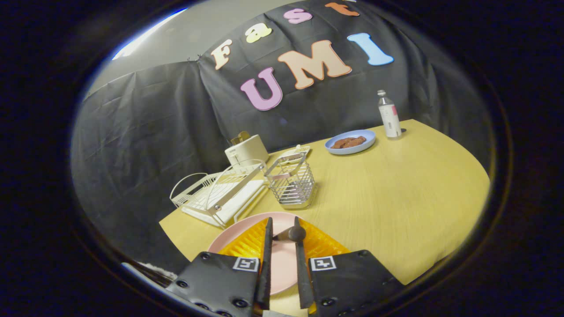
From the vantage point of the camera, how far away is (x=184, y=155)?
89.5 cm

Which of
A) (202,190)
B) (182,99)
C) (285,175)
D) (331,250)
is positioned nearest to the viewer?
(331,250)

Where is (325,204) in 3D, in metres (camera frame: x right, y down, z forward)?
(0.084, 0.096, 0.285)

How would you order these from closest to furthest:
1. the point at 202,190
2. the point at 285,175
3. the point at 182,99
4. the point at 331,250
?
the point at 331,250, the point at 285,175, the point at 202,190, the point at 182,99

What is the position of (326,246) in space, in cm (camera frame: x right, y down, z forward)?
(3.0, 6.9, 8.7)

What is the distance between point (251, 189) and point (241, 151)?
21.7 centimetres

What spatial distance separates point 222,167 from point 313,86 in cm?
97.4

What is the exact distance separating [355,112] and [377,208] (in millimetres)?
677

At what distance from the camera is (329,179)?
1.199 feet

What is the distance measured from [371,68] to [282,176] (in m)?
0.81

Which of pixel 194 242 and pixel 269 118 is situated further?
pixel 269 118

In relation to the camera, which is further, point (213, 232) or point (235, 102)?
point (235, 102)

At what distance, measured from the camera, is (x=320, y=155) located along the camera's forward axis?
1.752 ft

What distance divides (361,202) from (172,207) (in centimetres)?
109.2

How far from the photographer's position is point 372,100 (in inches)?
23.74

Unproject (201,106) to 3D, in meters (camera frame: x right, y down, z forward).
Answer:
(-0.747, -0.590, 1.030)

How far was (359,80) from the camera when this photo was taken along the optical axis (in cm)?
57.7

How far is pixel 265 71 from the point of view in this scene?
0.78 metres

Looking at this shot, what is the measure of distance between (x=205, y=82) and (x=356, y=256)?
5.276 feet

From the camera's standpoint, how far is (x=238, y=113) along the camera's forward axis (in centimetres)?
104.7

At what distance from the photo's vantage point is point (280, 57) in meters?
0.68

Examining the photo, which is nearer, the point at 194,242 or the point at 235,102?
the point at 194,242

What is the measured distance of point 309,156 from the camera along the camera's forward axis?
56.3cm
